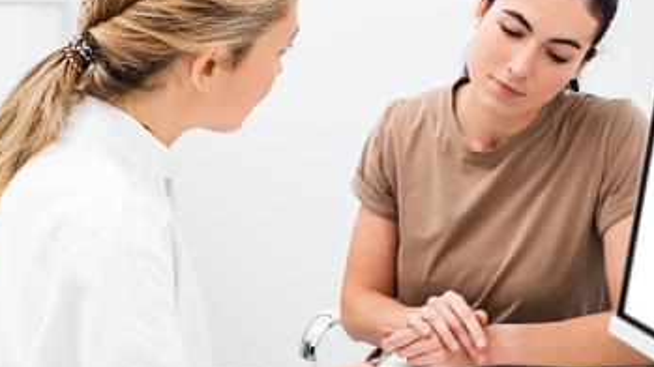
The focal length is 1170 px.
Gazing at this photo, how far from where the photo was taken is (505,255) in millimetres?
1875

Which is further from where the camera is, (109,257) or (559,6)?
(559,6)

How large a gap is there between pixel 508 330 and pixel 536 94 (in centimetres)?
37

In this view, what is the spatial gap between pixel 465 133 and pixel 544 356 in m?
0.40

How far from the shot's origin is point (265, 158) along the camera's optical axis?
278cm

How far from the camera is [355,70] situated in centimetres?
272

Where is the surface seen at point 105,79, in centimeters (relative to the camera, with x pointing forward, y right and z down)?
(117, -22, -11)

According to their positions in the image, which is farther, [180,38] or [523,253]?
[523,253]

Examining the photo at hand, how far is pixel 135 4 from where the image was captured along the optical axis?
115cm

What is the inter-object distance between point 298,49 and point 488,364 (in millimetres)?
1208

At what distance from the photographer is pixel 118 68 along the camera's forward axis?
1166mm

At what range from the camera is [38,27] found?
272 centimetres

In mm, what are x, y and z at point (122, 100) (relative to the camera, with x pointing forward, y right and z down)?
(1186, -209, -85)

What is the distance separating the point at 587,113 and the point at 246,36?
87cm

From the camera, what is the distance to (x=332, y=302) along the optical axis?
2.81 metres

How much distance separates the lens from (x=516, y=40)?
5.87ft

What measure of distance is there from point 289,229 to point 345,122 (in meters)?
0.29

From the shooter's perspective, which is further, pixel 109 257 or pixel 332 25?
pixel 332 25

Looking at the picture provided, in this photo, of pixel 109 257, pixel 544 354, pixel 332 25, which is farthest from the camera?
pixel 332 25

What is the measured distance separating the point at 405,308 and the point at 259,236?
101 cm

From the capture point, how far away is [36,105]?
1157 millimetres

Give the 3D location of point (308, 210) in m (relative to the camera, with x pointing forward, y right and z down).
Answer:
(2.79, -0.04, 0.06)

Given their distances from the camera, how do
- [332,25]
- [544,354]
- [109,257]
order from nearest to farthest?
[109,257], [544,354], [332,25]
